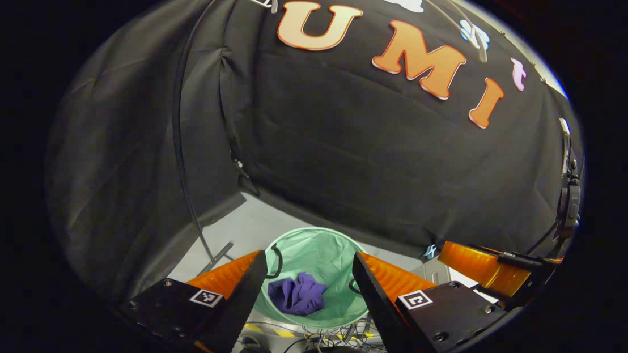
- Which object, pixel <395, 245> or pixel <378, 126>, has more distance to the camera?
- Pixel <395, 245>, by depth.
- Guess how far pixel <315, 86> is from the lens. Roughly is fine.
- It's 62 centimeters away.
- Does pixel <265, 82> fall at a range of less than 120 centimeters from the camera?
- yes
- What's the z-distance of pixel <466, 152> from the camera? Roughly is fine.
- Roughly 60 centimeters from the viewpoint.
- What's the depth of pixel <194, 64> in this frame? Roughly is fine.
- That's 46 centimeters.
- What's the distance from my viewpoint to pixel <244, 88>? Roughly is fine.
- 68 centimeters from the camera.
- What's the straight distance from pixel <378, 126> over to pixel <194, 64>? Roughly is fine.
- 80 centimeters or so.
